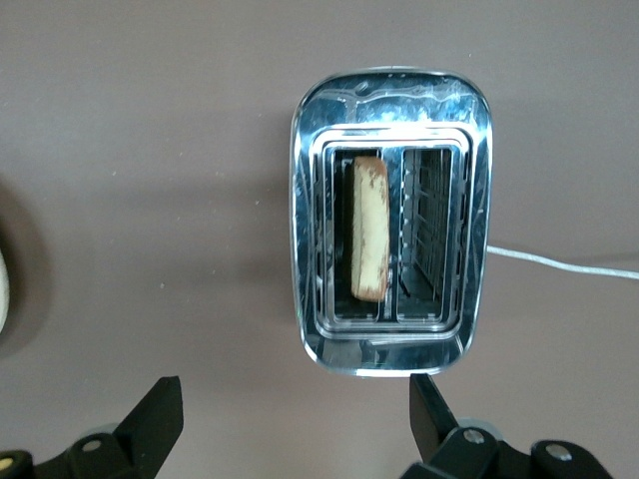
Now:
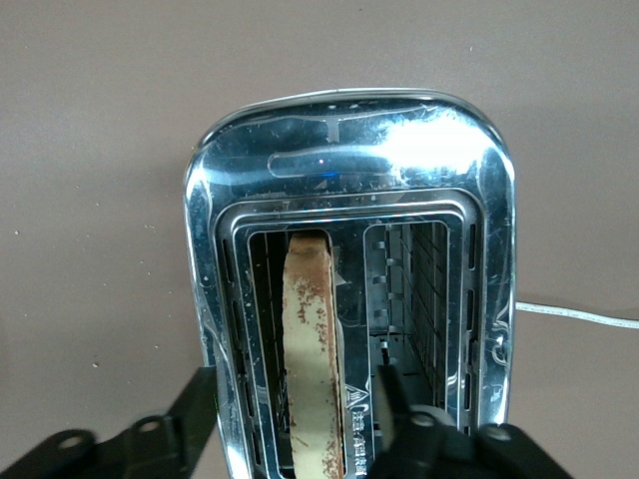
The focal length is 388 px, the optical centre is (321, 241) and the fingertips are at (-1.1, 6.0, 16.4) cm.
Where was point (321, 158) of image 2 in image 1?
[382, 104]
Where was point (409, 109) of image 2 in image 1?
[434, 79]
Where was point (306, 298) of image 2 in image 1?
[374, 175]
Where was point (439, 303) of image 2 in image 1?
[443, 209]
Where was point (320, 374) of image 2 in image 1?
[381, 216]
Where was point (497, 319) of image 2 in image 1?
[479, 213]
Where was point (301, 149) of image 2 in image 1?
[370, 98]
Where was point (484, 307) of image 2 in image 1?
[471, 204]
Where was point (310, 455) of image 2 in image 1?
[371, 264]
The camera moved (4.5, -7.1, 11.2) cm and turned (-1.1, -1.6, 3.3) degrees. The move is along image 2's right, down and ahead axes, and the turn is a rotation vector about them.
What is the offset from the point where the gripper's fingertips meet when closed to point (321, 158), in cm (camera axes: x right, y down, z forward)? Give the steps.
Match in image 1: (382, 104)
Lens distortion: small
Without the rotation = (382, 104) rotated by (1.1, 1.6, -3.3) degrees = (385, 91)
Shift in y = 91 - 158 = -67 px
Pixels from centre = 91 - 241 = -150 px
Depth = (focal length · move down - pixels from centre · move ahead) / shift = (388 · (-7.1) - (-150) · 11.2) / (-67) = (-2754.8 - (-1680)) / (-67) = -1074.8 / (-67) = 16.0 cm
Right of the camera = (x - centre x) · depth / focal length = (321 - 321) · 16.0 / 388 = 0.0 cm
Down from the camera = (y - centre y) · depth / focal length = (158 - 241) · 16.0 / 388 = -3.4 cm
From the fingertips = (right, down, depth) - fingertips = (0.0, -3.4, 16.0) - (-1.1, 6.0, 16.4) = (1.1, -9.4, -0.4) cm
Would the fingertips close on that exact spot? no
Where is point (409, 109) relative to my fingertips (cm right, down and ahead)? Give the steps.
Match in image 1: (434, 79)
Lens distortion: small
Without the rotation = (434, 79) rotated by (1.1, 1.6, -3.3) degrees = (437, 62)
Shift in y = 62 - 109 = -47 px
Pixels from centre = 62 - 241 = -179 px
Depth = (focal length · move down - pixels from centre · move ahead) / shift = (388 · (-7.1) - (-179) · 11.2) / (-47) = (-2754.8 - (-2004.8)) / (-47) = -750 / (-47) = 16.0 cm
Right of the camera = (x - centre x) · depth / focal length = (409 - 321) · 16.0 / 388 = 3.6 cm
Down from the camera = (y - centre y) · depth / focal length = (109 - 241) · 16.0 / 388 = -5.4 cm
From the fingertips = (right, down, depth) - fingertips = (3.6, -5.4, 16.0) - (-1.1, 6.0, 16.4) = (4.7, -11.4, -0.4) cm
Would the fingertips close on that exact spot? no
